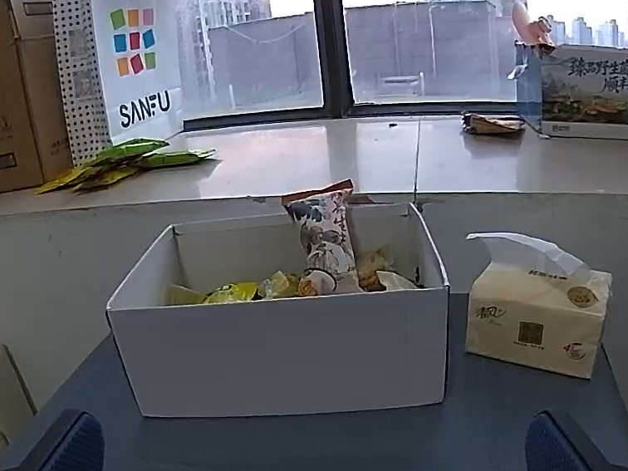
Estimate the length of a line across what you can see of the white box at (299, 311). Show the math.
Actual size ≈ 28.0 cm
Edges: (109, 324), (448, 301)
Apparent size = √((448 − 109)² + (324 − 301)²) = 340 px
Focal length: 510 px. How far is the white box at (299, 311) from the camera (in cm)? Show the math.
Depth = focal length × actual size / apparent size = 510 × 28.0 / 340 = 42.0 cm
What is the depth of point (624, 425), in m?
0.368
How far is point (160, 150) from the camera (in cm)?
95.5
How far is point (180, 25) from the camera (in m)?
1.096
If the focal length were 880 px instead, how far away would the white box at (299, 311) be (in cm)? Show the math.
Depth = focal length × actual size / apparent size = 880 × 28.0 / 340 = 72.5 cm
